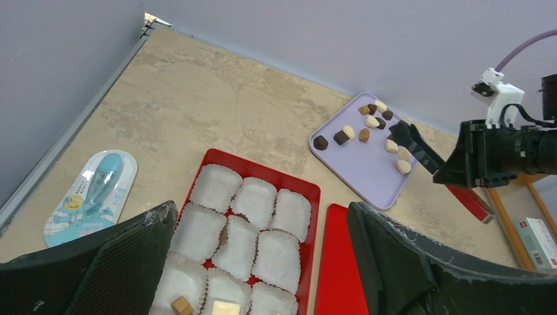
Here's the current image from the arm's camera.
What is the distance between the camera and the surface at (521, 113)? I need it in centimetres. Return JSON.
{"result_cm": 39.6}
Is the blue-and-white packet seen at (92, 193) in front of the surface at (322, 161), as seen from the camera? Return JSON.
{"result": true}
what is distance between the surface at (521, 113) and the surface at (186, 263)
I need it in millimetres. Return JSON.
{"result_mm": 515}
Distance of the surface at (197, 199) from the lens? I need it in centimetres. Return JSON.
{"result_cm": 43.9}
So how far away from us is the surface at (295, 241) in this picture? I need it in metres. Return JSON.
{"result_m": 0.452}
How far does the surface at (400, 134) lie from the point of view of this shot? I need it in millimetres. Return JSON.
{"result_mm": 534}
